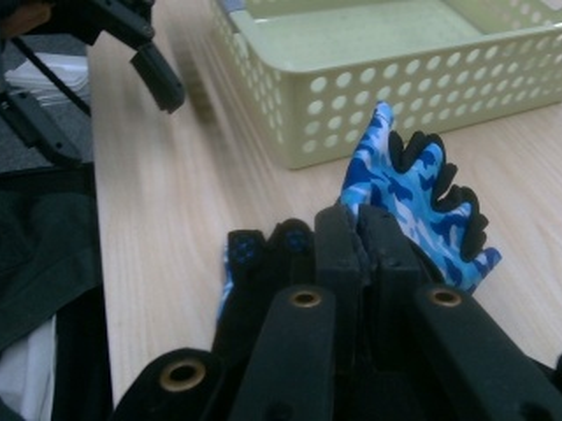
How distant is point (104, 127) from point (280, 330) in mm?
261

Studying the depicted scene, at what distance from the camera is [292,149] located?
0.24m

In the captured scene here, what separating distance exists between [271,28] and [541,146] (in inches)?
10.08

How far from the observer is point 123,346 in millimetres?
190

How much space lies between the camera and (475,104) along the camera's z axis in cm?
26.4

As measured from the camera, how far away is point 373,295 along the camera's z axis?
0.08m

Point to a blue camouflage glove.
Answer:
(410,188)

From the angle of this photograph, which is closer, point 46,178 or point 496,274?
point 496,274

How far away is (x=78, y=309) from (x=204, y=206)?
12.9 cm

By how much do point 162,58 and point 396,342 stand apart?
0.23 metres

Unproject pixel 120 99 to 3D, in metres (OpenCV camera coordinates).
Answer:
(-0.119, -0.083, 0.296)

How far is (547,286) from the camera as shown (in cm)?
20.9

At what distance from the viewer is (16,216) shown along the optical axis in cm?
33.8

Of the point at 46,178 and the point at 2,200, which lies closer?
the point at 2,200

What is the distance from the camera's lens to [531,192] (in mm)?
250

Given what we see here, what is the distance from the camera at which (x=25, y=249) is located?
31.1 cm

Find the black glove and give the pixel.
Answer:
[262,255]

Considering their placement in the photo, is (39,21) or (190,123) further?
(190,123)

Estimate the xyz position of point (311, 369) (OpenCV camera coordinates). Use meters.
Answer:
(0.004, 0.022, 0.052)
